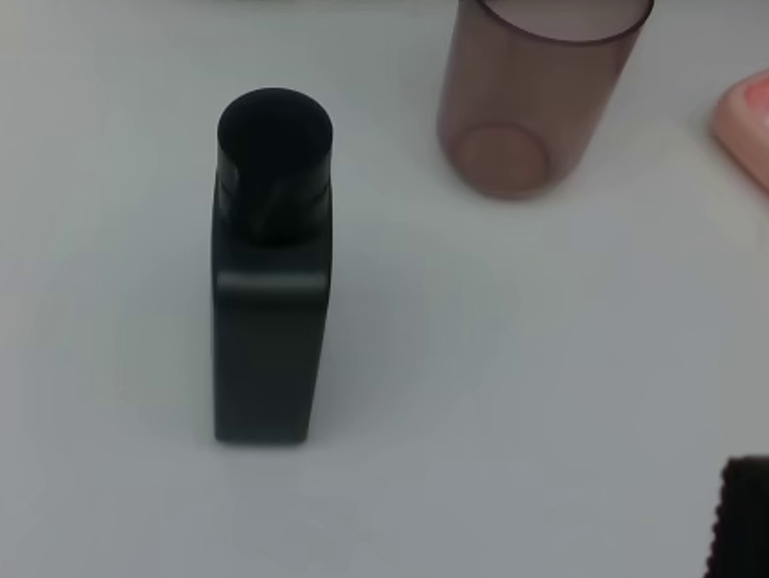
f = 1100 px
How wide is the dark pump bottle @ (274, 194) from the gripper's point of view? 3.2 cm.
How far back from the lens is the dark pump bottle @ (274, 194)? 27.9 cm.
